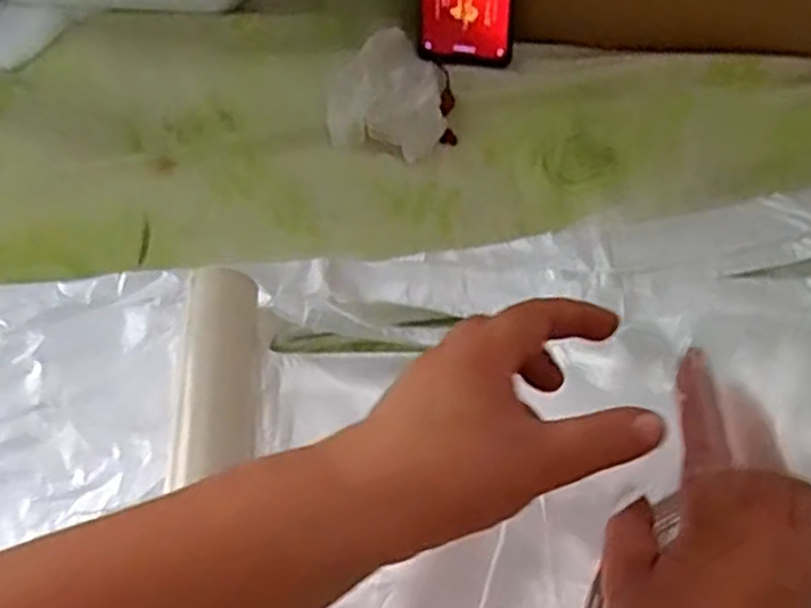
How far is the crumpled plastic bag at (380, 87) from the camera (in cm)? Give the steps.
Endpoints: (395, 26), (395, 156)
True span ≈ 10.1 cm
Apparent span = 156 − 26 = 130 px
Focal length ≈ 780 px
Depth = focal length × true span ÷ apparent span = 780 × 10.1 ÷ 130 = 60.6 cm
